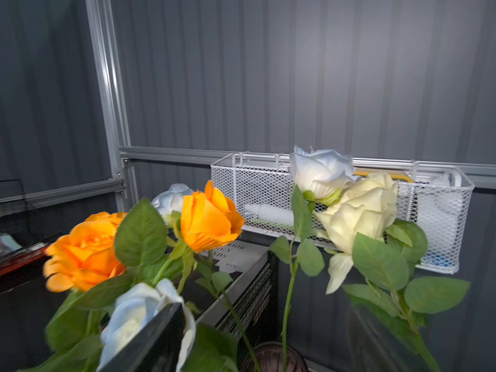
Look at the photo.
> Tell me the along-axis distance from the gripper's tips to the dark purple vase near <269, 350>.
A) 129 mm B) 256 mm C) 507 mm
A) 129 mm
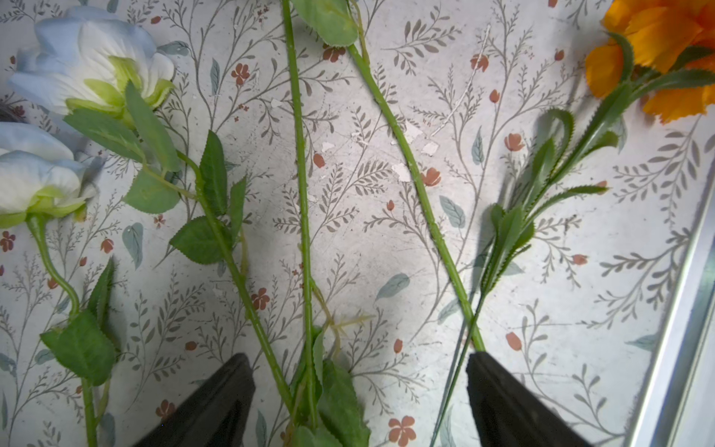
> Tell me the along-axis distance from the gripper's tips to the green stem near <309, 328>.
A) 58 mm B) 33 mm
A) 58 mm
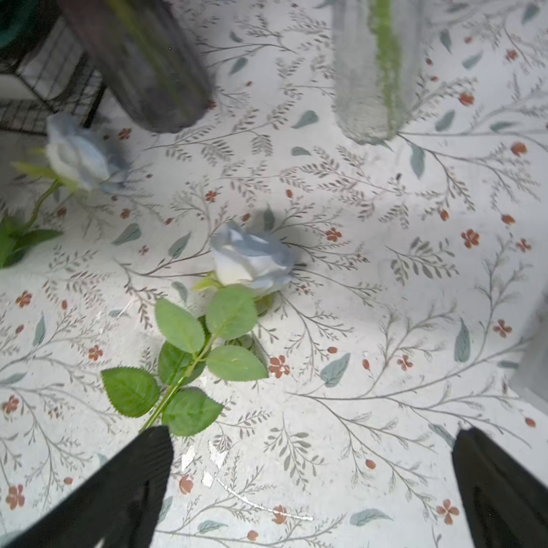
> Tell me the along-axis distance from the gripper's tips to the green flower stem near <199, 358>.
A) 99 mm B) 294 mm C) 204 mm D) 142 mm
D) 142 mm
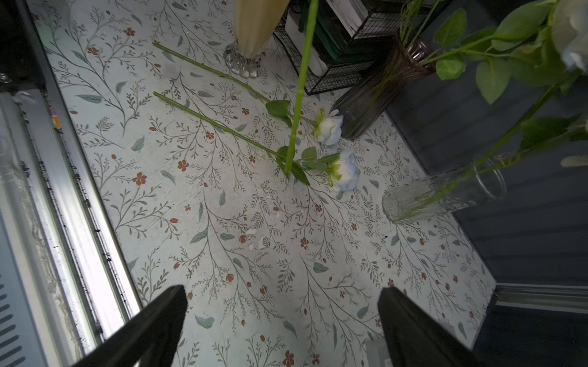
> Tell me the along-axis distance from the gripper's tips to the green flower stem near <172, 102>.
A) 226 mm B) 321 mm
B) 321 mm
